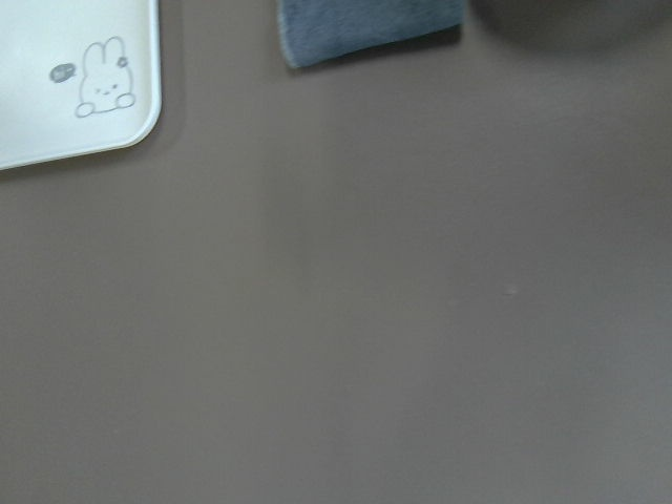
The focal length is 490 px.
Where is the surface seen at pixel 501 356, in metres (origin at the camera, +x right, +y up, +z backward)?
(0.100, -0.065, -0.297)

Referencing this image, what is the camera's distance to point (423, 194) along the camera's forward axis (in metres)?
0.319

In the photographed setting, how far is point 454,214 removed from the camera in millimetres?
312

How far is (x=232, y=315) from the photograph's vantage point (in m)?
0.351

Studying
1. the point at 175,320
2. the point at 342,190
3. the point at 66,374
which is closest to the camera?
the point at 342,190

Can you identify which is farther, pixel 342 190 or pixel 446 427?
pixel 342 190

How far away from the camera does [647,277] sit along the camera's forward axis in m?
0.278

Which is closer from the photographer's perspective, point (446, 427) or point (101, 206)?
point (446, 427)

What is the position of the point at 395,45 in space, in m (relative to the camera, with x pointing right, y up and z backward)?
(0.040, 0.141, -0.333)

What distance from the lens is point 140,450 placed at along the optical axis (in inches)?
14.36

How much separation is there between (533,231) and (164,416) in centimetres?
29.0

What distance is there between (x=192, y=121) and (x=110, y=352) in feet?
0.628

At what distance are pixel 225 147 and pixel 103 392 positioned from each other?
0.698ft

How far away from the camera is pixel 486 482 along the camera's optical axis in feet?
0.964

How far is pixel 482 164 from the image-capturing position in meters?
0.310

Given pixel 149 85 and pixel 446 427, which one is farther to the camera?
pixel 149 85

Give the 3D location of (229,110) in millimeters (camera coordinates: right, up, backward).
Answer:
(-81, 105, -367)

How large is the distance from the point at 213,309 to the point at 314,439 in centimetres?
11.7

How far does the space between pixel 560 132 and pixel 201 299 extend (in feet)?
0.881

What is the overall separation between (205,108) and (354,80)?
11.9 cm

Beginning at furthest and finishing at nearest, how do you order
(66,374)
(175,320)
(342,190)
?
(66,374) → (175,320) → (342,190)

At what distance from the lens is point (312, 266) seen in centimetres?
33.6

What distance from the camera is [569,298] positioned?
11.36 inches
